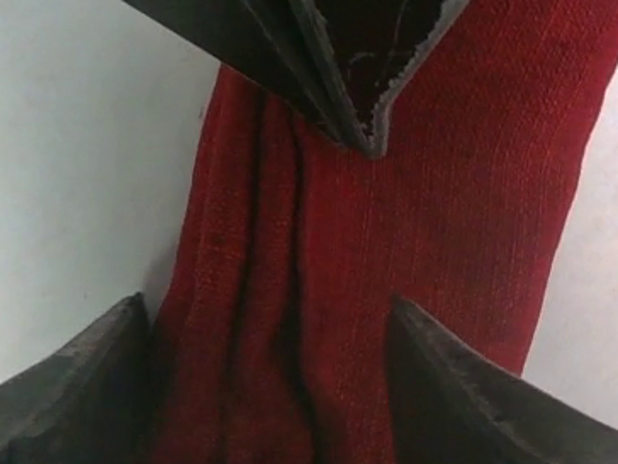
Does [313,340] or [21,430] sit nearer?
[21,430]

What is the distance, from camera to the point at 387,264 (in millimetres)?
155

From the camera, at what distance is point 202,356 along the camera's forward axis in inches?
5.81

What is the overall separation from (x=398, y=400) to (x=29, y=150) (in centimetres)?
8.5

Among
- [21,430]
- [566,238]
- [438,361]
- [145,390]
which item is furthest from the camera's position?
[566,238]

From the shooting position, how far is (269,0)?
96 millimetres

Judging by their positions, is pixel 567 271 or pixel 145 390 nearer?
pixel 145 390

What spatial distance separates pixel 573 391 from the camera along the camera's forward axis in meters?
0.196

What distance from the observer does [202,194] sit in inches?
5.83

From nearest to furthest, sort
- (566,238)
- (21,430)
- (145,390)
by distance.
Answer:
(21,430) → (145,390) → (566,238)

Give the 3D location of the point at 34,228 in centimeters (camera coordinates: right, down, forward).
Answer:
(-5.5, -0.1, 14.3)

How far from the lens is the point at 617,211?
19.6cm

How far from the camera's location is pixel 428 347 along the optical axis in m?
0.115

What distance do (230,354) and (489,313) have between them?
0.057 m

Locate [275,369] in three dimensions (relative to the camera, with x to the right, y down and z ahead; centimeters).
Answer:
(-0.7, 2.8, 15.1)

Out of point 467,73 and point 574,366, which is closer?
point 467,73

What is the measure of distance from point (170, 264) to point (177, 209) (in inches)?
0.46

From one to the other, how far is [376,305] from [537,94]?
0.186ft

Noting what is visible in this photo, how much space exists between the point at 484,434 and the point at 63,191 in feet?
0.320

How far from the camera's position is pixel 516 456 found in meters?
0.076

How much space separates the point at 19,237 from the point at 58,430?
0.069m

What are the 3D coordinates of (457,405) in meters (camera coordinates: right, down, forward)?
(0.019, 0.022, 0.093)

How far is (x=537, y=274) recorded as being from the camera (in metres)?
0.165
